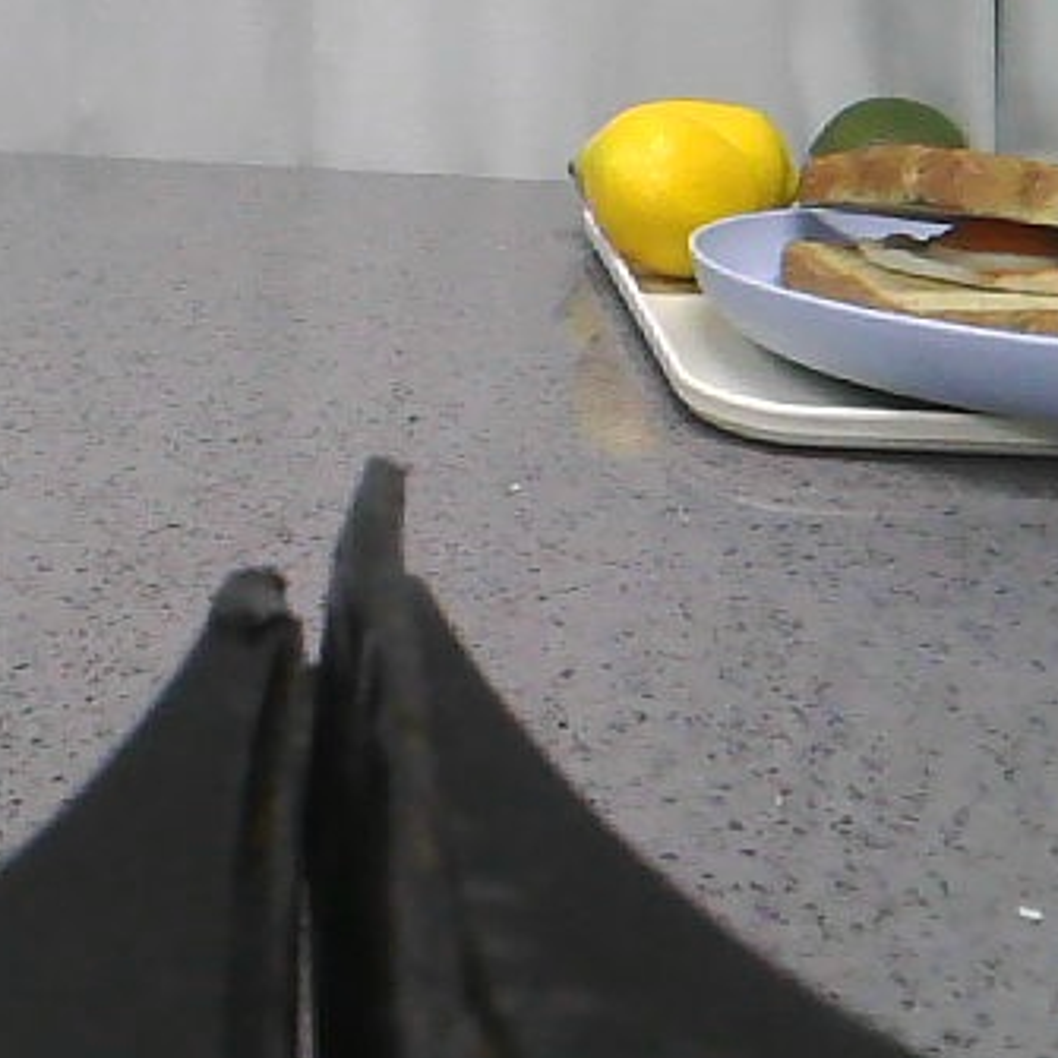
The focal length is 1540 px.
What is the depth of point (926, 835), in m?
0.280
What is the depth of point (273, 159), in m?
0.796
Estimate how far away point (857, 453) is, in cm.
45.7
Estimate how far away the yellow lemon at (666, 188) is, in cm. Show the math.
Actual size ≈ 6.1 cm
Edges: (613, 242), (722, 133)
Size in the image = √((722 - 613)² + (242 - 133)²) = 154 px
Depth = focal length × actual size / size in the image = 1540 × 6.1 / 154 = 61.0 cm
